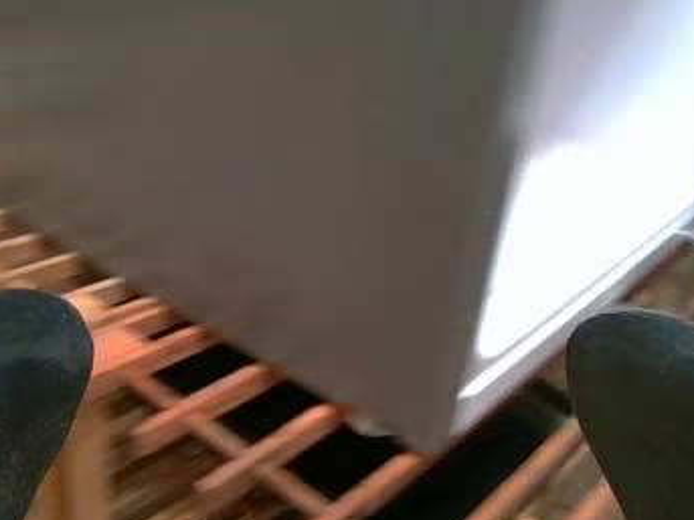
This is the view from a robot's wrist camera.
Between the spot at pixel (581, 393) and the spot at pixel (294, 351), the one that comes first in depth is the spot at pixel (581, 393).
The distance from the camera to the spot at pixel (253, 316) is 16.2 inches.
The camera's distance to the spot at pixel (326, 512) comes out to 13.5 inches.
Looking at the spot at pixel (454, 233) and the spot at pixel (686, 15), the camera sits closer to the spot at pixel (454, 233).
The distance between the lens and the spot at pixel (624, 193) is 20.0 inches.
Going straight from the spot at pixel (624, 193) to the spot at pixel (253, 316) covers 9.5 inches.
